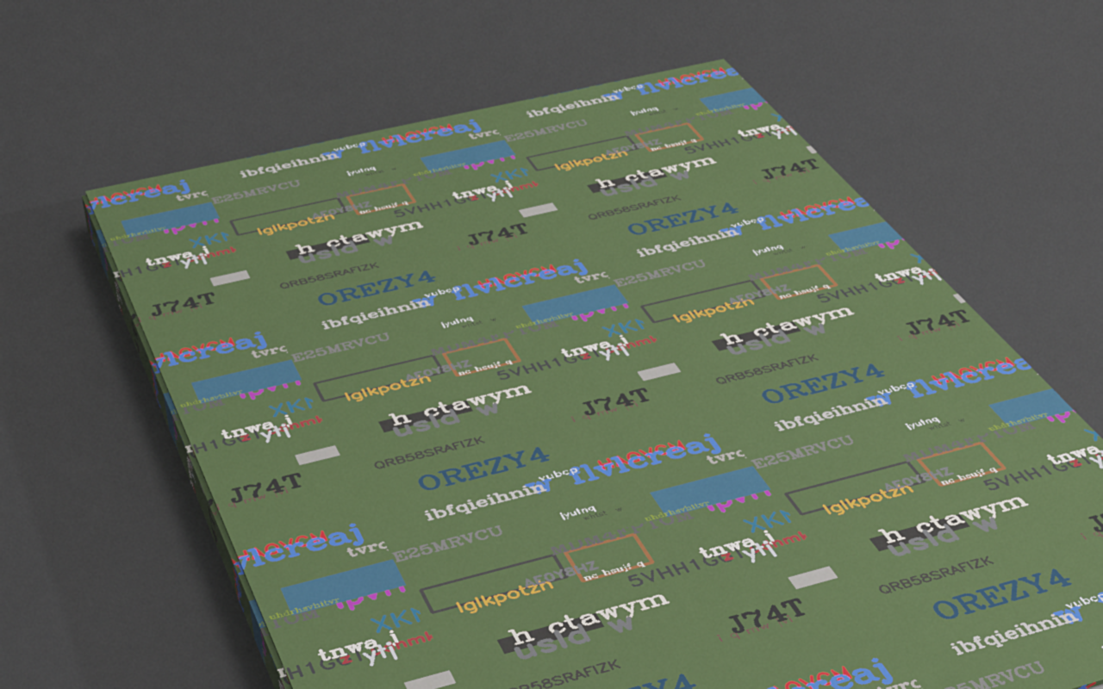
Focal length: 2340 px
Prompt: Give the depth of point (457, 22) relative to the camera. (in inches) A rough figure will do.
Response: 24

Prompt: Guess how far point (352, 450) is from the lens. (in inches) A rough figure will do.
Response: 17

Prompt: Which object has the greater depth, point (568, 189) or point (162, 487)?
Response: point (568, 189)

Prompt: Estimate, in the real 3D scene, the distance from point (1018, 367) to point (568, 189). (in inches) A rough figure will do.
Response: 5

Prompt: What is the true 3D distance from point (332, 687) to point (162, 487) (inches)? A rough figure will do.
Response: 3

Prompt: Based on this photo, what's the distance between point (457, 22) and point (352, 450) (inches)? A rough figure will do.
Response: 8

